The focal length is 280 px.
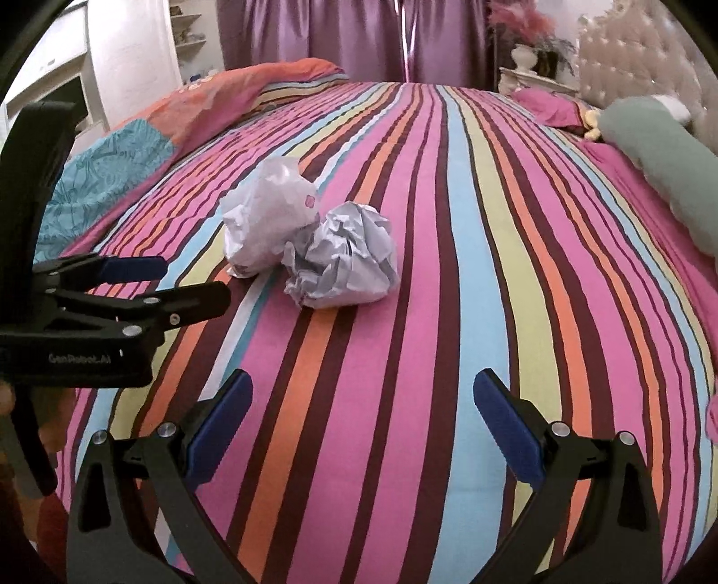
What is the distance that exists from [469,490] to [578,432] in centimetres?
7.8

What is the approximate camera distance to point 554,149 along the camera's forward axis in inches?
15.94

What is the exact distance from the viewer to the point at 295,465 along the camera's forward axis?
0.397 feet

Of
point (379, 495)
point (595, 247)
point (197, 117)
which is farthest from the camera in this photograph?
point (197, 117)

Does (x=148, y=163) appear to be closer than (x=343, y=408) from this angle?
No

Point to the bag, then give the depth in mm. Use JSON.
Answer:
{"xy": [265, 215], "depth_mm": 137}

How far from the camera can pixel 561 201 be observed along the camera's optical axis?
273 mm

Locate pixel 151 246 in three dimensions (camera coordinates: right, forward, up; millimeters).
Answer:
(-268, 263, 59)

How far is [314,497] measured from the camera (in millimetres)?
109

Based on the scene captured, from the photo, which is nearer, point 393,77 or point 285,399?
point 285,399

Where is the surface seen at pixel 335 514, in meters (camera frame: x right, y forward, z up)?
(-0.015, 0.103, -0.109)

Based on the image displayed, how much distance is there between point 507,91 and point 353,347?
1.89m

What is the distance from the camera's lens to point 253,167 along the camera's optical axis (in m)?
0.36

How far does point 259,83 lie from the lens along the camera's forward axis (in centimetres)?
58.6

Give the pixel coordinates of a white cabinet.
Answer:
[134,59]

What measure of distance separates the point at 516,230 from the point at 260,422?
0.26 metres

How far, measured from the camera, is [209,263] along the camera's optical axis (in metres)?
0.23

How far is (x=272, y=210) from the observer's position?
0.14 m

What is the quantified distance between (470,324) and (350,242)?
9.2 cm
